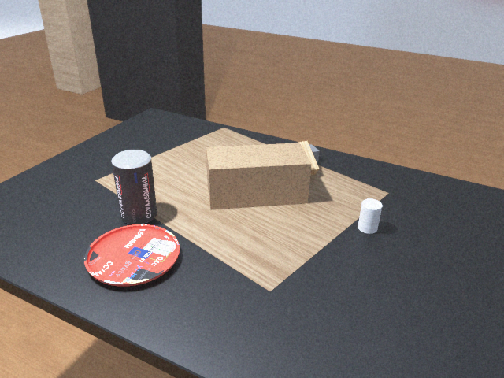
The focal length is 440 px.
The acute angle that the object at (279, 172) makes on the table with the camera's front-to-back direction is 81°.
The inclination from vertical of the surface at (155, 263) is 90°.
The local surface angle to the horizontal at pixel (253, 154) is 0°.
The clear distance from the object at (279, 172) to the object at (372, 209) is 11 cm.
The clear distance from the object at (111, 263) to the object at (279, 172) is 11 cm.
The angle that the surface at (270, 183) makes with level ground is 90°.
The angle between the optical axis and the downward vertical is 58°.
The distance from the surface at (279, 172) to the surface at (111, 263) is 33 cm.
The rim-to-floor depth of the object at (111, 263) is 1 cm.
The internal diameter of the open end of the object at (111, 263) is 14 cm.
